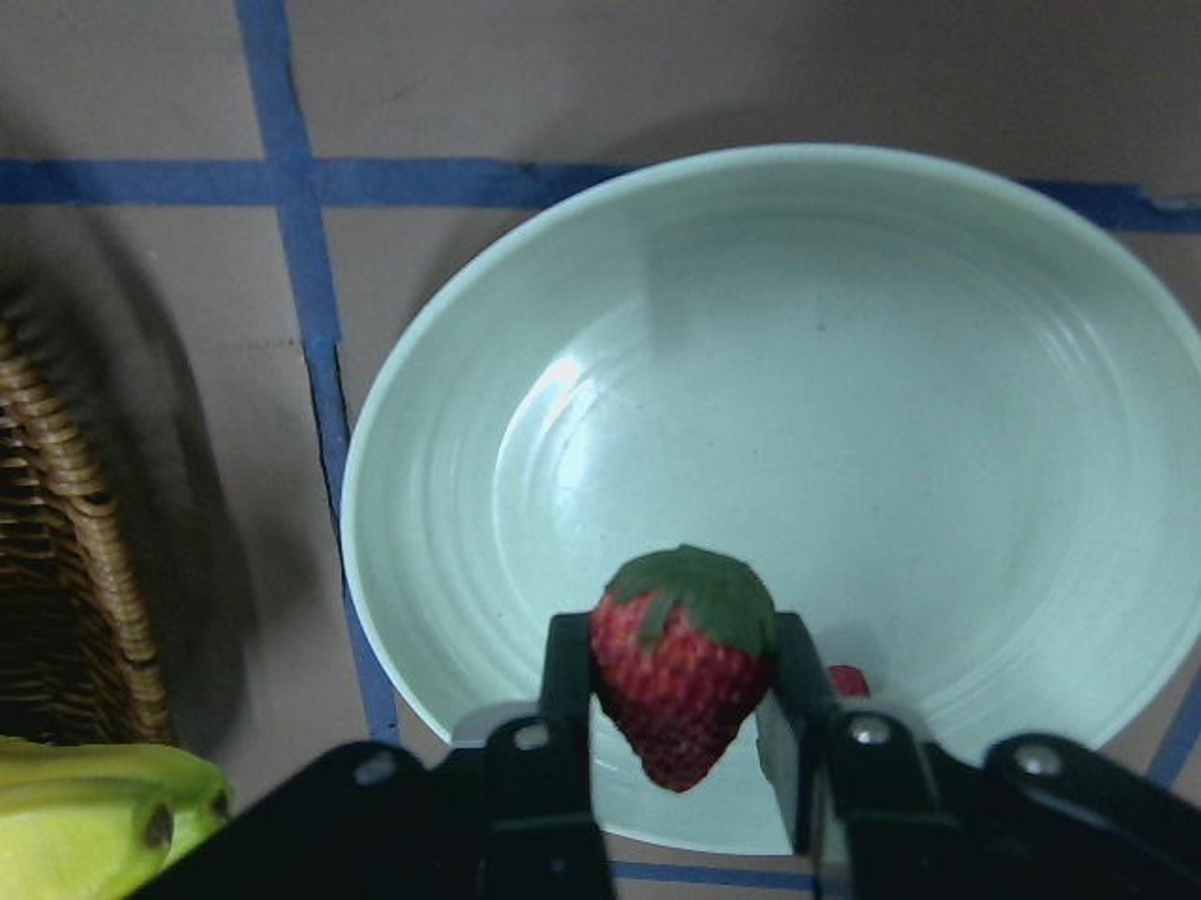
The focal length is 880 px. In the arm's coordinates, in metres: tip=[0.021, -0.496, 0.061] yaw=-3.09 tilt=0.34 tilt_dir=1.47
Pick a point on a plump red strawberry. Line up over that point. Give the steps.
Plump red strawberry: at (682, 627)
Going straight down, the gripper lands at: (678, 660)
Offset right in the picture ≈ 0.000 m
Offset up in the picture ≈ 0.021 m
Picture right, in the arm's axes = (cos(yaw), sin(yaw)) = (cos(-3.09), sin(-3.09)) = (-0.999, -0.052)
Picture up, in the arm's axes = (-sin(yaw), cos(yaw)) = (0.052, -0.999)
Move = offset right × picture right + offset up × picture up = 0.000 × (-0.999, -0.052) + 0.021 × (0.052, -0.999) = (0.001, -0.021) m
Goal = tip + move = (0.021, -0.496) + (0.001, -0.021) = (0.022, -0.517) m
Distance to move = √(0.001² + (-0.021)²) = 0.021 m
Lined up already (within 0.02 m)? 0.021 ≥ 0.02, so no
